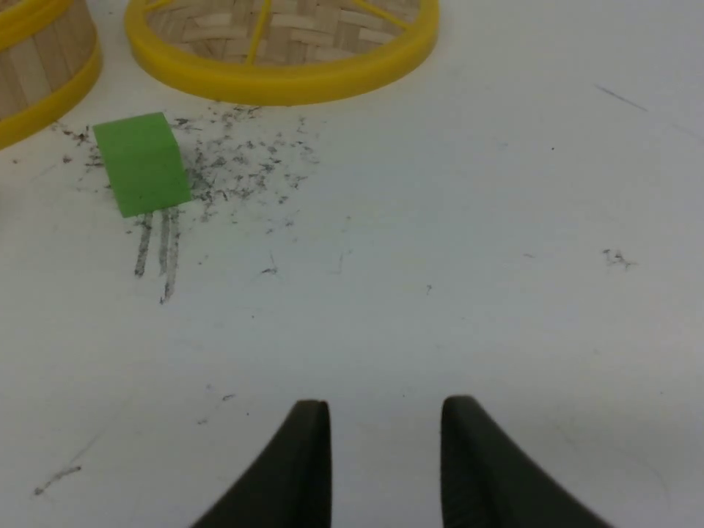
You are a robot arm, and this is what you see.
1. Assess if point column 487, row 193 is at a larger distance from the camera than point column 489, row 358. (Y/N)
Y
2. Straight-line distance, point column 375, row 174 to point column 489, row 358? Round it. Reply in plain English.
My estimate is 0.13 meters.
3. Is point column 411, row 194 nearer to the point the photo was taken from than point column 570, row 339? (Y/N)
N
